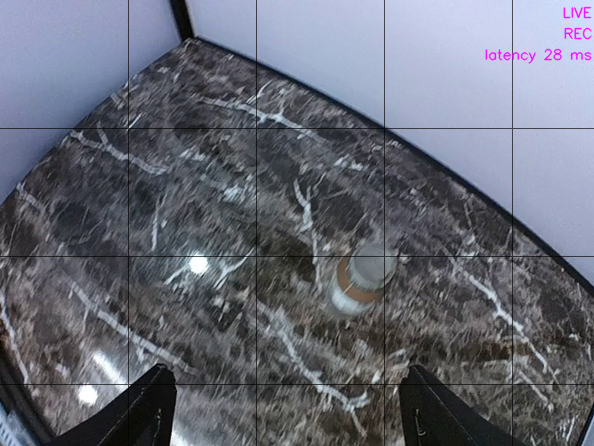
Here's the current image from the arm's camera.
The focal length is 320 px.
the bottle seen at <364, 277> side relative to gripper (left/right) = right
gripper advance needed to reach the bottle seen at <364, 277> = 14.3 cm
